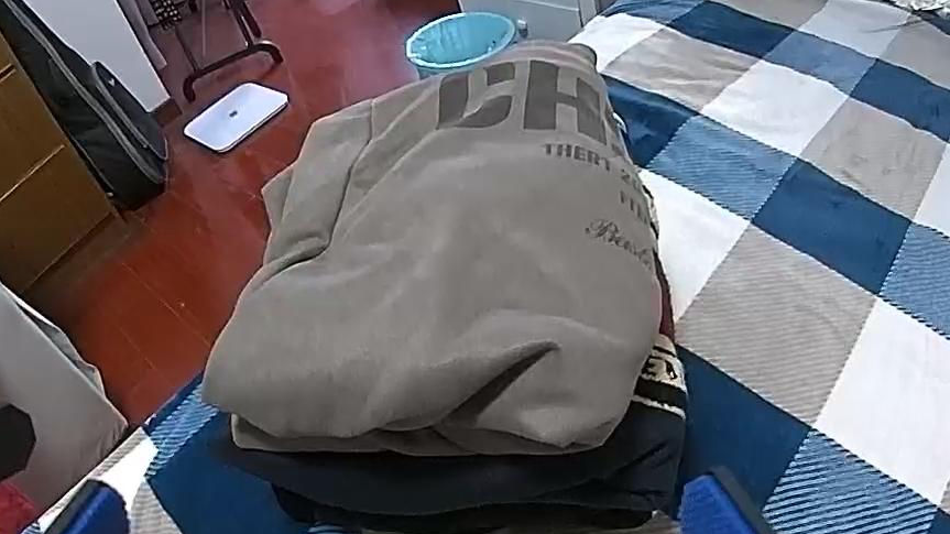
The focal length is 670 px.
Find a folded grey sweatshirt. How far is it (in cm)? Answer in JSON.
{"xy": [460, 284], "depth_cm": 36.7}
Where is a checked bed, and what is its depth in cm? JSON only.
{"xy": [898, 352], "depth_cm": 51.4}
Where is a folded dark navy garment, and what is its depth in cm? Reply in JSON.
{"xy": [493, 483], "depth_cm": 40.1}
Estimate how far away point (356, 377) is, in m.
0.35
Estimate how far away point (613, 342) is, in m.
0.34
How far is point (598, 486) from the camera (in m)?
0.41
